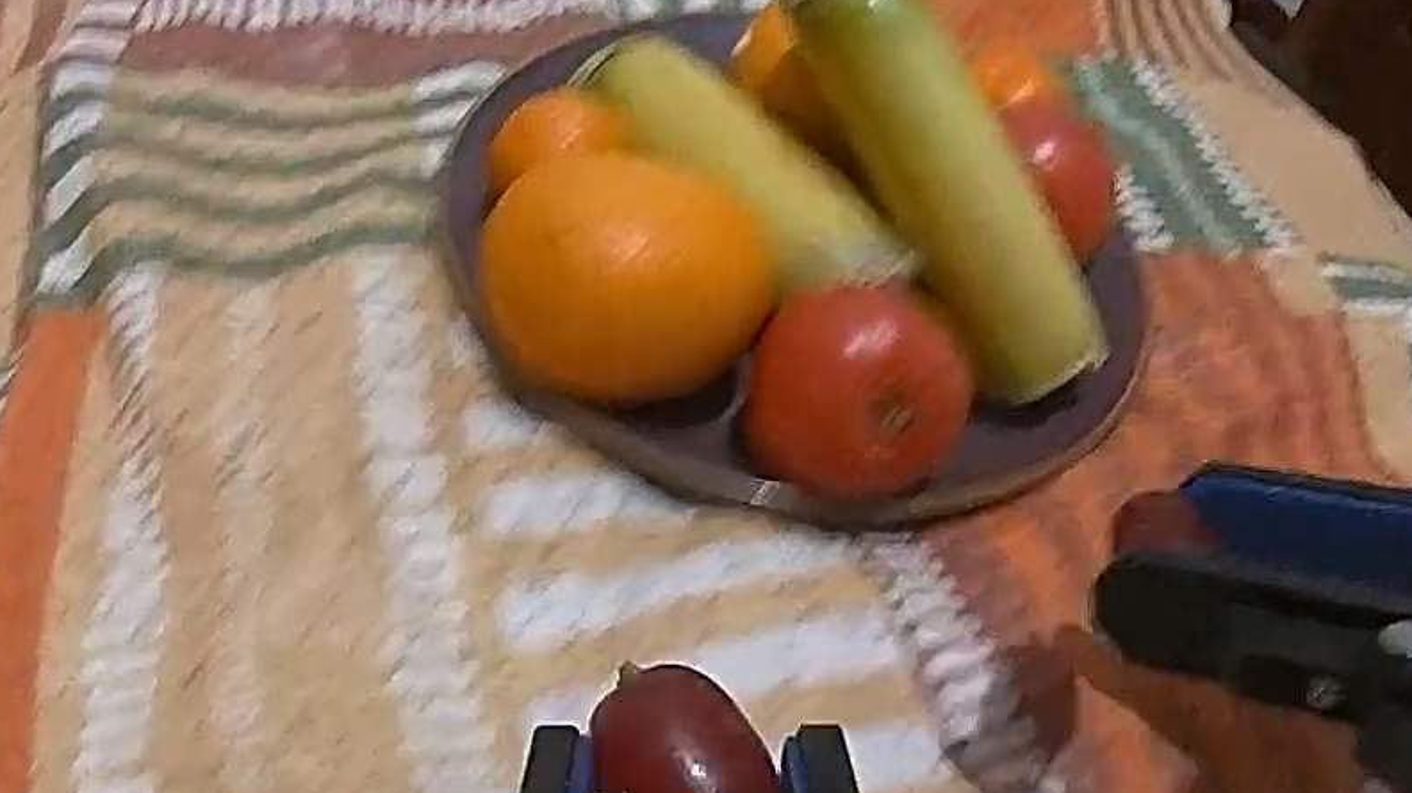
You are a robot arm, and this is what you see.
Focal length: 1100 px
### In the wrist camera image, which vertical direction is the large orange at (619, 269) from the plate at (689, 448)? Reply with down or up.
up

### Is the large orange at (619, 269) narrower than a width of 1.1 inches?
no

